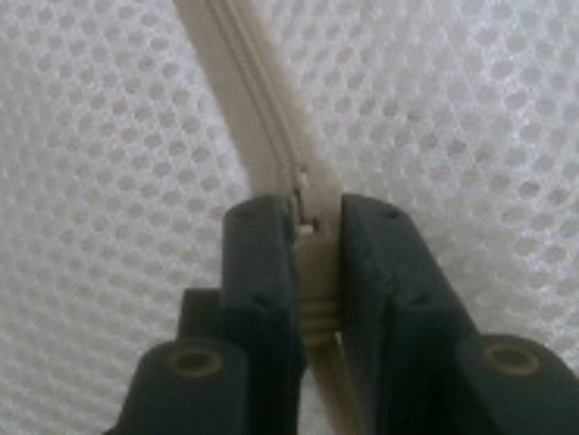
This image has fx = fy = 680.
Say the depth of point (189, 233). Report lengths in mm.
97mm

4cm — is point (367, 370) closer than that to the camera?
no

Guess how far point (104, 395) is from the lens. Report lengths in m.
0.097m

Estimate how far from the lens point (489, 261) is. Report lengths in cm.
9.6cm

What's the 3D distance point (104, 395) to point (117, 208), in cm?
2.7cm

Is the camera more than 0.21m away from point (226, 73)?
no

